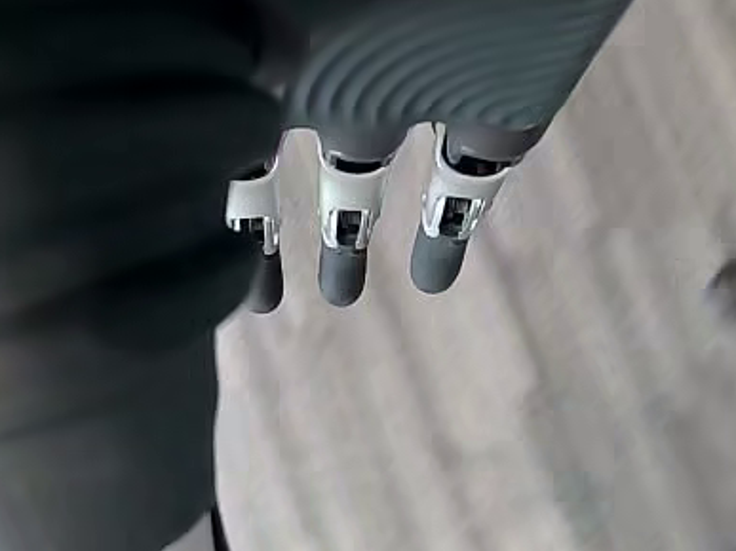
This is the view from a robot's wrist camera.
Please report the distance between the lens and pixel (573,348). [metres]
Answer:
~0.552 metres
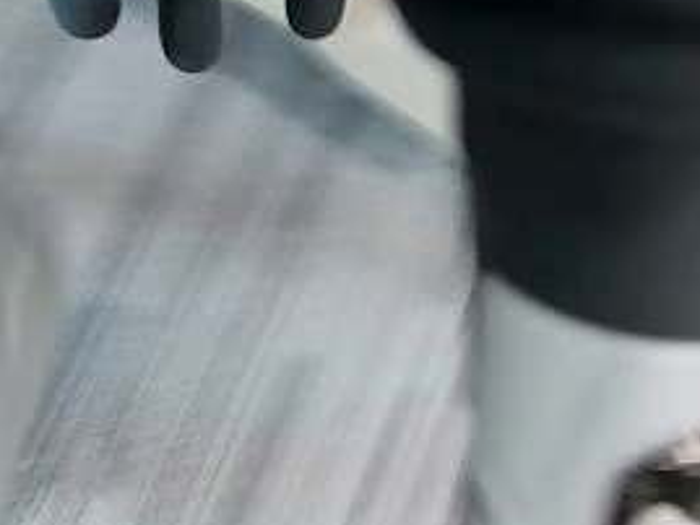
Please report the distance between the lens and pixel (32,126). [metres]
Answer:
~0.515 metres
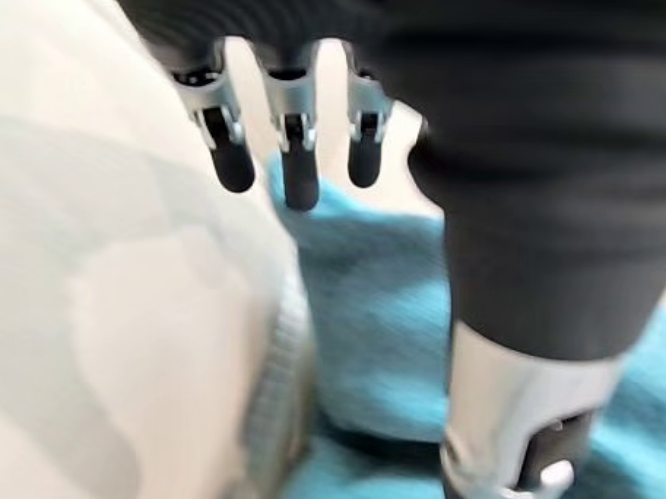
Please report the distance between the lens and pixel (56,97). [metres]
Answer:
~0.121 metres
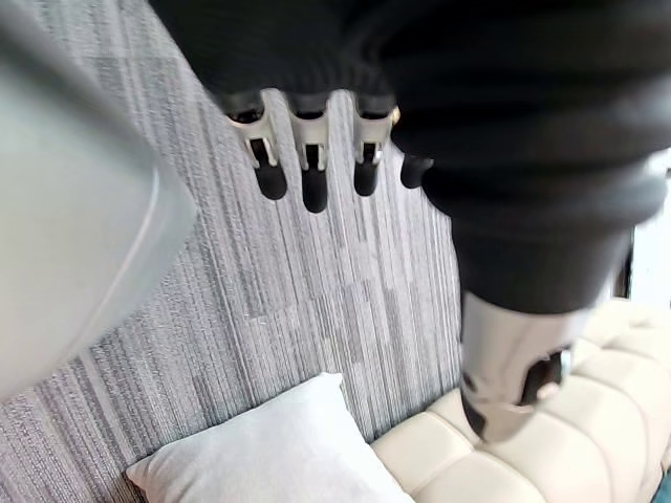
Please report the distance between the lens and pixel (184,383). [metres]
Answer:
~0.543 metres
